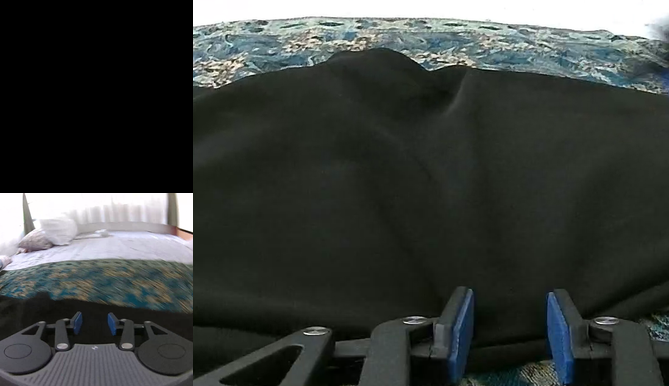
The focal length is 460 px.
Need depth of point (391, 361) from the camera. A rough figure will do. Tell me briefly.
Maybe 8 cm.
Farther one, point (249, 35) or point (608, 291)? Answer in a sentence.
Point (249, 35) is farther.
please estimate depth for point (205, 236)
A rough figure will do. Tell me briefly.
Approximately 18 cm.
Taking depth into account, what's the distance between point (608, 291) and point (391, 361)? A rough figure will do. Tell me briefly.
roughly 11 cm
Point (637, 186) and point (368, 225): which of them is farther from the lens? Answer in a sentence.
It's point (637, 186).
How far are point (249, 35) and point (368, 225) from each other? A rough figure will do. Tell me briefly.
Around 42 cm.
